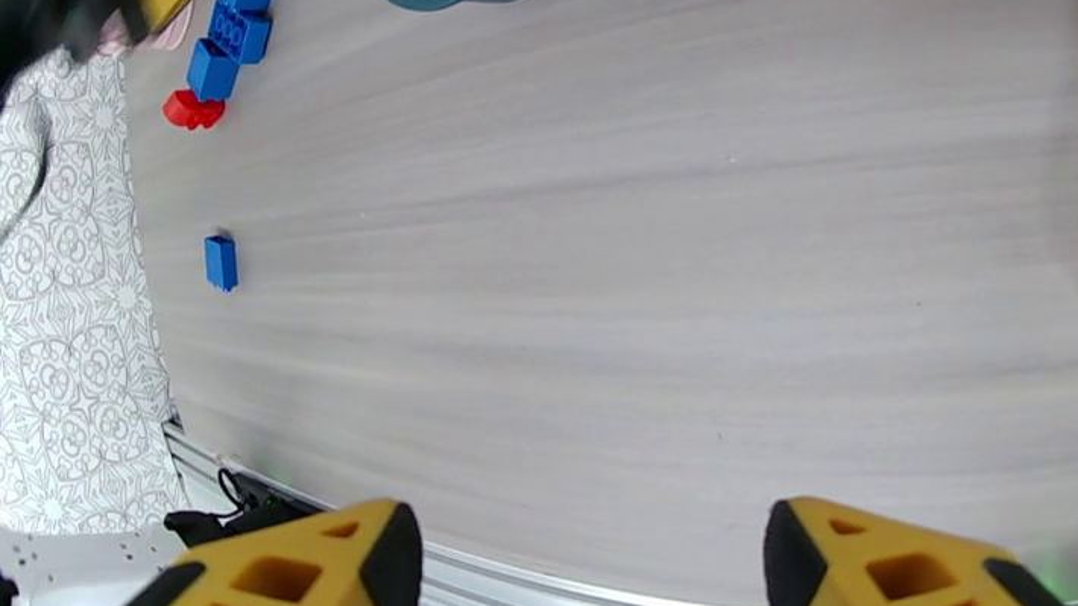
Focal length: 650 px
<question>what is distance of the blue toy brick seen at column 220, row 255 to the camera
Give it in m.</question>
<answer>0.449 meters</answer>
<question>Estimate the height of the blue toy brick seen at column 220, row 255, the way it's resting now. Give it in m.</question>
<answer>0.016 meters</answer>
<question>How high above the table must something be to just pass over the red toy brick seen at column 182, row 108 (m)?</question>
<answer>0.046 meters</answer>
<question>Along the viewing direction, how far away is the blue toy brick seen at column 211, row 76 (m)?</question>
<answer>0.408 meters</answer>
